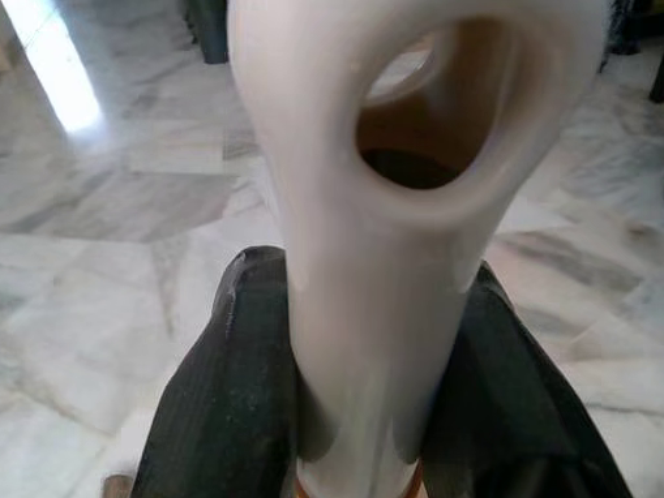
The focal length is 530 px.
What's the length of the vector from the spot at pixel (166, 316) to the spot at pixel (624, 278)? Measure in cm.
The Euclidean distance from the spot at pixel (166, 316) to the spot at pixel (624, 278) measures 93.0 cm.
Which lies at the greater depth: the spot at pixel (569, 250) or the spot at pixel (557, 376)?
Comparing how far the spot at pixel (569, 250) and the spot at pixel (557, 376) are from the camera, the farther is the spot at pixel (569, 250).
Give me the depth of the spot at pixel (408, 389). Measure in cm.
The distance from the camera to the spot at pixel (408, 389) is 6.5 cm.
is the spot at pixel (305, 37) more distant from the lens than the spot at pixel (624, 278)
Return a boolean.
false
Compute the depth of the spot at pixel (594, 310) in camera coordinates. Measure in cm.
The estimated depth of the spot at pixel (594, 310) from the camera is 101.9 cm.
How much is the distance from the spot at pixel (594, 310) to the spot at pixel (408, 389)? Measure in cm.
Measured in 3D, the distance from the spot at pixel (594, 310) to the spot at pixel (408, 389) is 107.5 cm.
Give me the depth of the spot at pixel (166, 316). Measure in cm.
The range from the camera to the spot at pixel (166, 316) is 110.1 cm.
